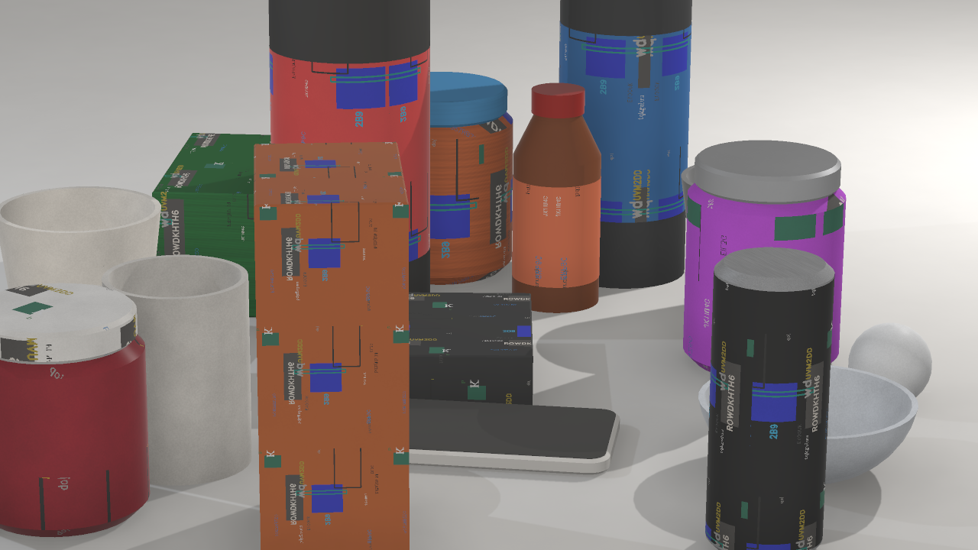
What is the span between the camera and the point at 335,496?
1.22 m

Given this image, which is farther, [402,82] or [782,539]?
[402,82]

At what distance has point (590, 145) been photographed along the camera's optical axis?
1.58 metres

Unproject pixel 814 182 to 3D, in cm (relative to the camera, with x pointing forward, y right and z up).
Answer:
(145.7, 16.8, 4.8)

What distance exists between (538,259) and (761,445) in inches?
14.54

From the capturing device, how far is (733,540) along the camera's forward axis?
4.121 feet

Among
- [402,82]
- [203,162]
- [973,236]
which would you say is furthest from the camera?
[973,236]

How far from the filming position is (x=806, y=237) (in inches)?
57.48

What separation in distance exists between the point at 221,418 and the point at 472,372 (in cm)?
15.4

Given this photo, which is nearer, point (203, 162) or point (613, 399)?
point (613, 399)

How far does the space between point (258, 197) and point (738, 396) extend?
0.752ft

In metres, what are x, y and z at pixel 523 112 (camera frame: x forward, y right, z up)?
(2.026, 0.025, 0.117)

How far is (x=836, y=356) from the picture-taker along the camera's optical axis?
4.932ft

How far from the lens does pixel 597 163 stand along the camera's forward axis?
1.58m

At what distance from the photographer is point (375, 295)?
1190mm

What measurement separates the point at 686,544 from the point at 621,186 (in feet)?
1.25

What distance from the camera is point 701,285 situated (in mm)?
1484
